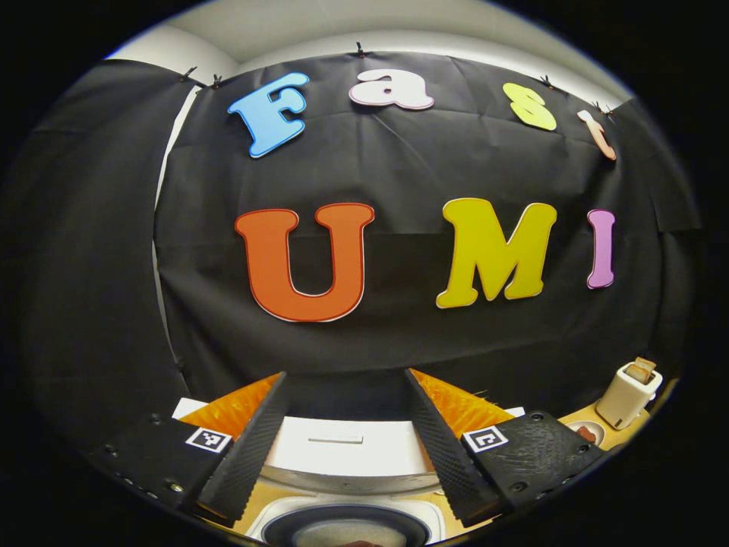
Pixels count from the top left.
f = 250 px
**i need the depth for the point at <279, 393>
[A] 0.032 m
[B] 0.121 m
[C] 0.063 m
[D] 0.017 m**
[B]

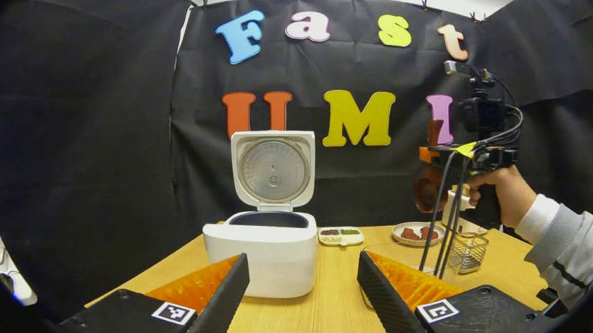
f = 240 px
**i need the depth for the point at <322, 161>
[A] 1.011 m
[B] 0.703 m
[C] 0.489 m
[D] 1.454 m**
[A]

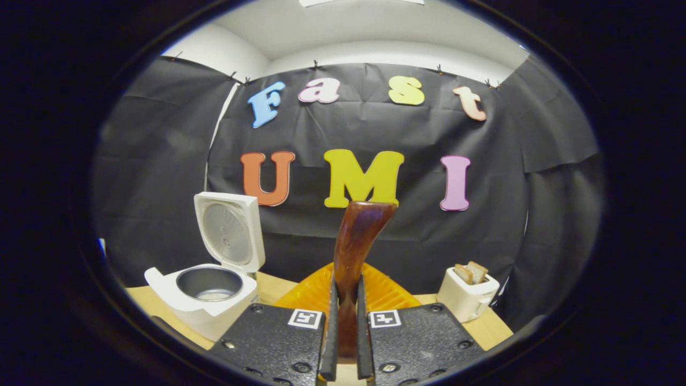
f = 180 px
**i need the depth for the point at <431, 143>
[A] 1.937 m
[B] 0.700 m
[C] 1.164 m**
[B]

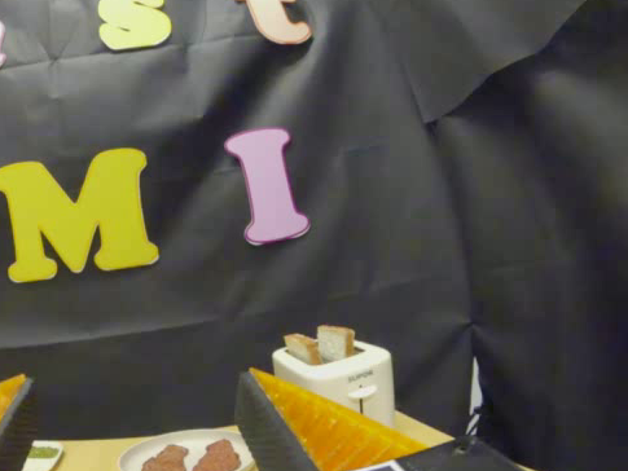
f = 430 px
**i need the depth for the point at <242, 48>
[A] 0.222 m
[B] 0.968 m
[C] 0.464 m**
[B]

